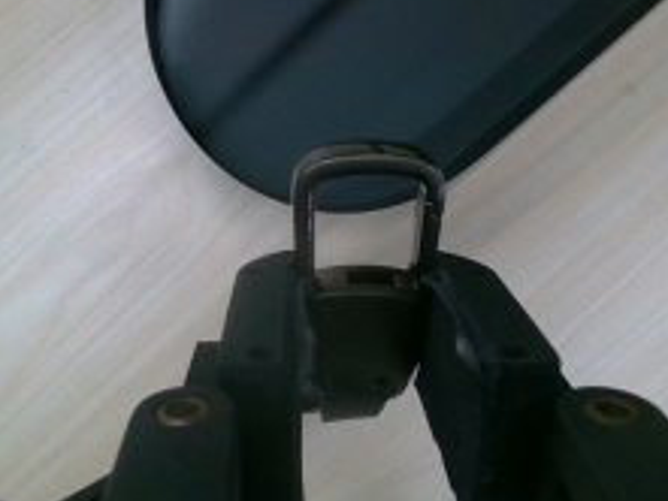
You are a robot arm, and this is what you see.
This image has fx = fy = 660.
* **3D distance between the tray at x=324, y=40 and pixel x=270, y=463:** 9.0 inches
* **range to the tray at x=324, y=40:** 10.9 inches
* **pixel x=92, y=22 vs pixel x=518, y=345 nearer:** pixel x=518, y=345
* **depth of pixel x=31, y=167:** 10.6 inches
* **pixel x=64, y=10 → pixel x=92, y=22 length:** 0.5 inches
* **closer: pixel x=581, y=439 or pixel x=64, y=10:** pixel x=581, y=439
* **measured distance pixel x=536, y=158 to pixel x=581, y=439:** 9.5 inches
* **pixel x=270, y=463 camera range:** 3.0 inches
